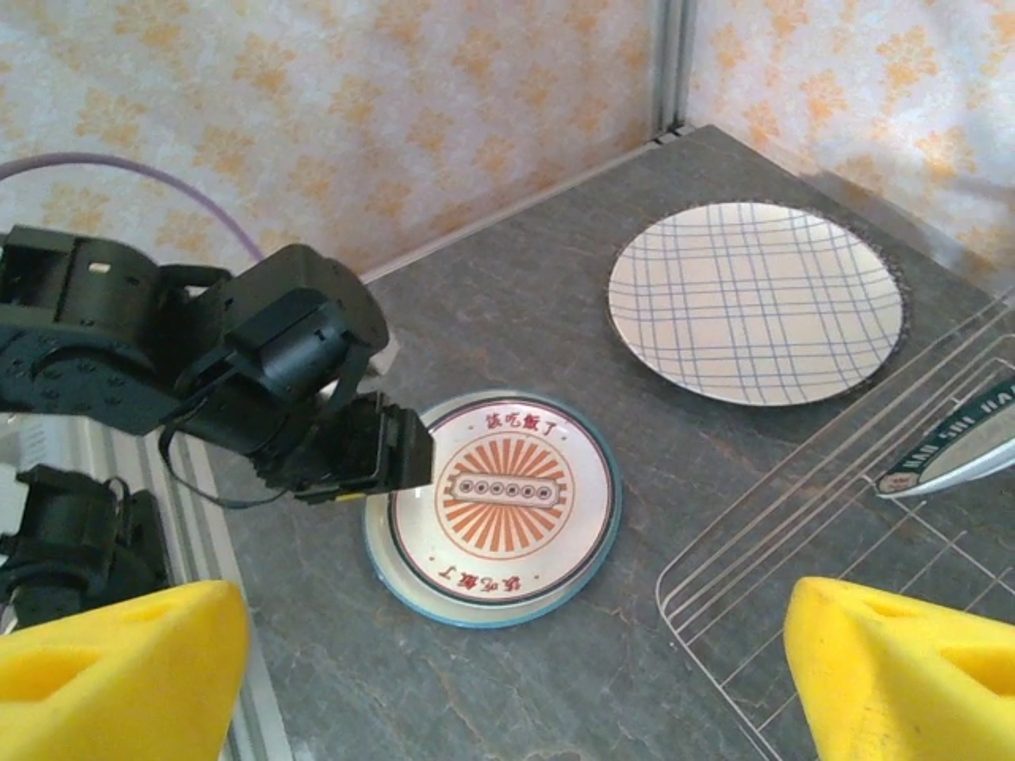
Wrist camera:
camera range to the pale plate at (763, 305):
56.7 centimetres.
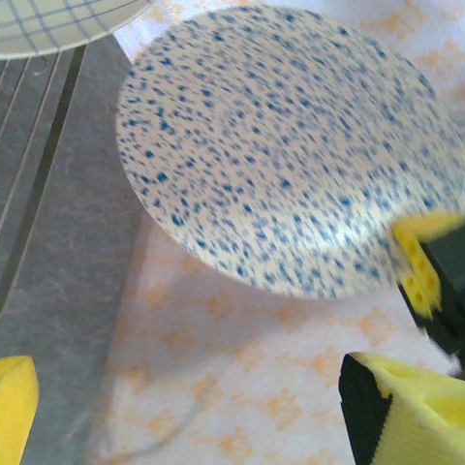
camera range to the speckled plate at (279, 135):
27.7 centimetres.
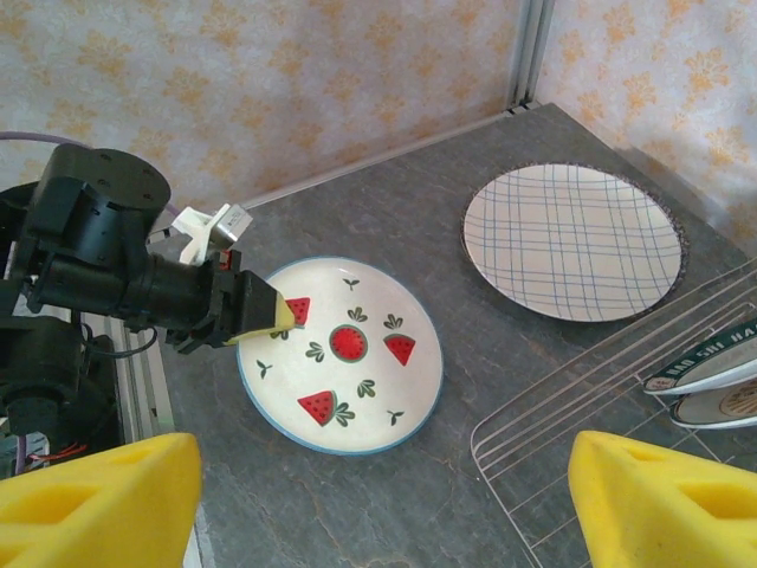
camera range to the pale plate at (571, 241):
56.9 centimetres.
